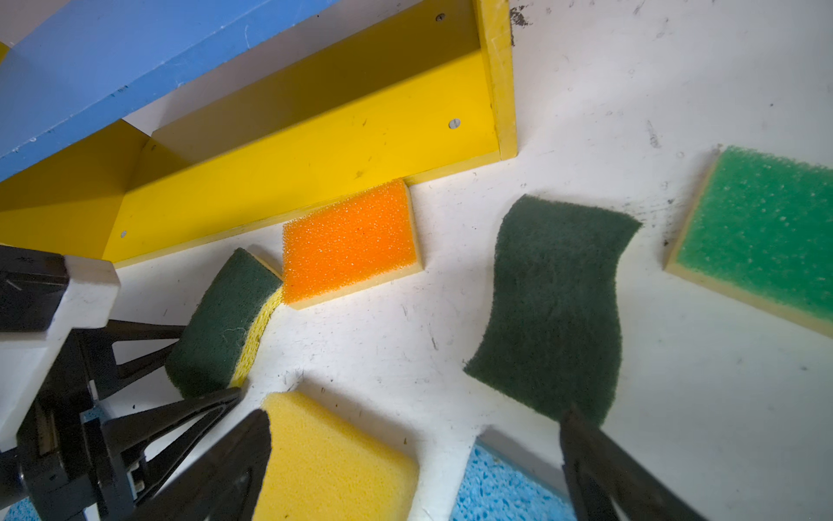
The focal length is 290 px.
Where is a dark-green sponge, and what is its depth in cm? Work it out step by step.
Position in the image: (548, 357)
Edge pixels: (533, 408), (583, 206)
Size in the image = sqrt((583 - 533)^2 + (408 - 206)^2) = 208 px
Real size: about 10.9 cm
Distance from the camera = focal length * real size / size in the image = 290 * 10.9 / 208 = 15.2 cm
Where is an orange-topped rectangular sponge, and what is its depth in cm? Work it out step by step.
Position in the image: (351, 246)
Edge pixels: (333, 204), (360, 289)
Size in the image = sqrt((360 - 333)^2 + (289 - 204)^2) = 89 px
Real size: about 7.3 cm
Distance from the camera = focal length * real size / size in the image = 290 * 7.3 / 89 = 23.8 cm
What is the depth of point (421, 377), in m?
0.20
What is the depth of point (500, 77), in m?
0.16
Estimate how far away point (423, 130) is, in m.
0.25
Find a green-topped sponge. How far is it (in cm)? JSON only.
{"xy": [753, 248], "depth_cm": 14.0}
